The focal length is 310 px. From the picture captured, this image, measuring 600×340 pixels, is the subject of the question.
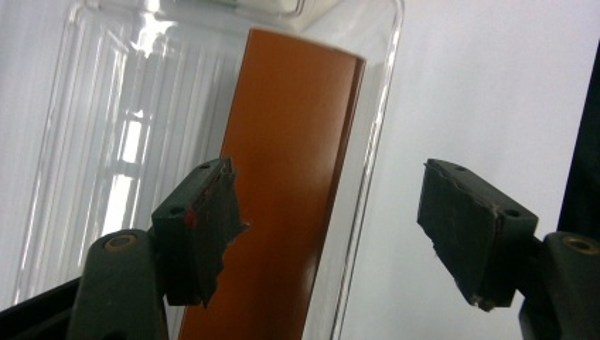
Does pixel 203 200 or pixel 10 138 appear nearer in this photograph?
pixel 203 200

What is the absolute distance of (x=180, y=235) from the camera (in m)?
0.07

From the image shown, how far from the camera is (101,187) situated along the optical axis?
0.17 meters

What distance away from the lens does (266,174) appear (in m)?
0.12

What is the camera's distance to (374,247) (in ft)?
0.63

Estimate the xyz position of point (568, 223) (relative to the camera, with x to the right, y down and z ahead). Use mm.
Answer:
(183, 36, 208)

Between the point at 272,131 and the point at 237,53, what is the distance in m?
0.08

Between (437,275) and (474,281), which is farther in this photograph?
(437,275)

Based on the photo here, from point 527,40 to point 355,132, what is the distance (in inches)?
5.19

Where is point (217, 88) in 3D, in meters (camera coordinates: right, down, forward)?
(-0.048, -0.047, 0.177)

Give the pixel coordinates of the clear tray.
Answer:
[91,128]

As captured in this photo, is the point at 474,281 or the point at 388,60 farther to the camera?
the point at 388,60

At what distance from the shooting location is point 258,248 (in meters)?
0.12

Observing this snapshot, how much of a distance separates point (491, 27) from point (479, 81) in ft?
0.12

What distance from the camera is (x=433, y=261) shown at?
198 millimetres

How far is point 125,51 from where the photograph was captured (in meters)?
0.17

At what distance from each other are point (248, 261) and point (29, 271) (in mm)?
138

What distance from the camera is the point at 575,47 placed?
8.09 inches
